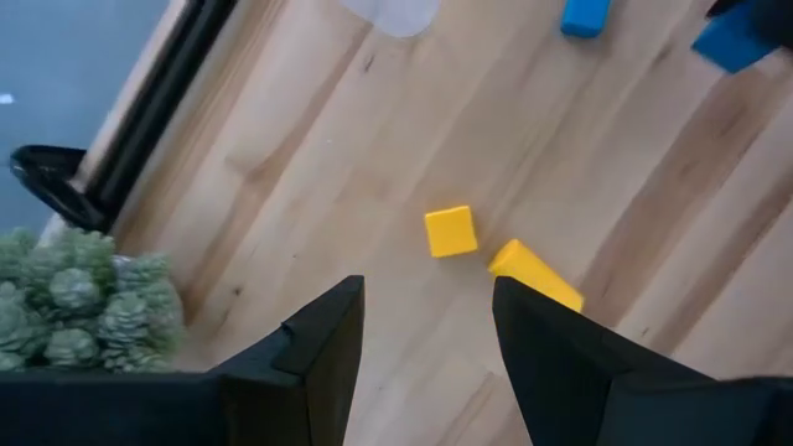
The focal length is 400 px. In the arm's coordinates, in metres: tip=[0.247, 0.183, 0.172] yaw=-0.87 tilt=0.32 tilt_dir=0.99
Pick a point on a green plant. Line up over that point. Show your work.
Green plant: pixel (76, 297)
Going straight down, the gripper lands at: (438, 246)
Offset right in the image ≈ -0.189 m
Offset up in the image ≈ -0.021 m
Image right, in the arm's axes = (cos(yaw), sin(yaw)) = (cos(-0.87), sin(-0.87)) = (0.645, -0.764)
Image up, in the arm's axes = (-sin(yaw), cos(yaw)) = (0.764, 0.645)
Move = offset right × image right + offset up × image up = -0.189 × (0.645, -0.764) + (-0.021) × (0.764, 0.645) = (-0.138, 0.131) m
Goal = tip + move = (0.247, 0.183) + (-0.138, 0.131) = (0.109, 0.314) m
Length of the move = √((-0.138)² + 0.131²) = 0.190 m
Lined up to begin with (within 0.02 m)? 0.190 ≥ 0.02, so no
